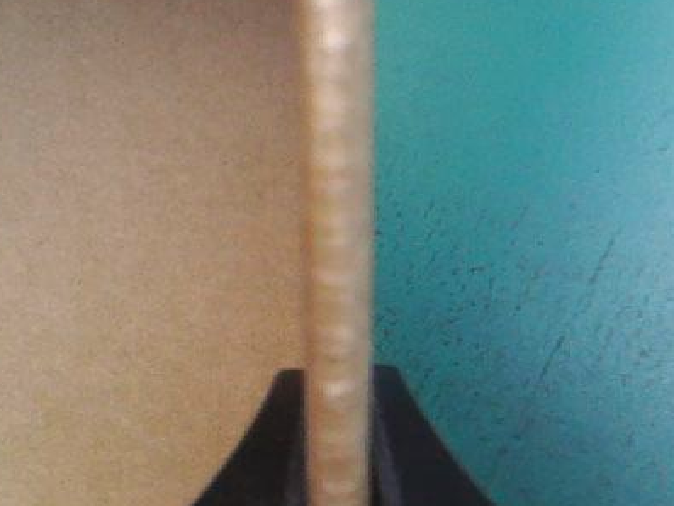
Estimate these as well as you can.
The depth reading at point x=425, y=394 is 17 inches.
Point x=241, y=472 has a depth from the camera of 4 inches.
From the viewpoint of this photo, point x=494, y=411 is 16 inches away.
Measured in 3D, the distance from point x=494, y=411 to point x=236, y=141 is 11 inches.
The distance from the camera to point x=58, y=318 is 7 inches.
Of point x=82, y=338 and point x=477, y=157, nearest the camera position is point x=82, y=338.
